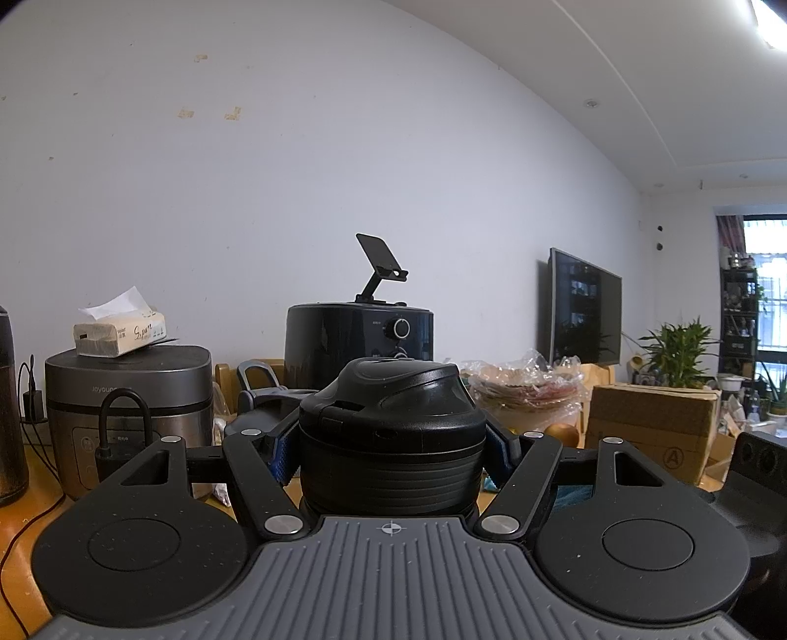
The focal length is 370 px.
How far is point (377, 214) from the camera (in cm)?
110.6
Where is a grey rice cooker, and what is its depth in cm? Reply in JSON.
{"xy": [170, 376], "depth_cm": 34.3}
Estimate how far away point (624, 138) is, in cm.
188.4
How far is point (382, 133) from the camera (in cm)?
109.9
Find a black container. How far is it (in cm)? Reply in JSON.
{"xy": [392, 441], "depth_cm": 9.5}
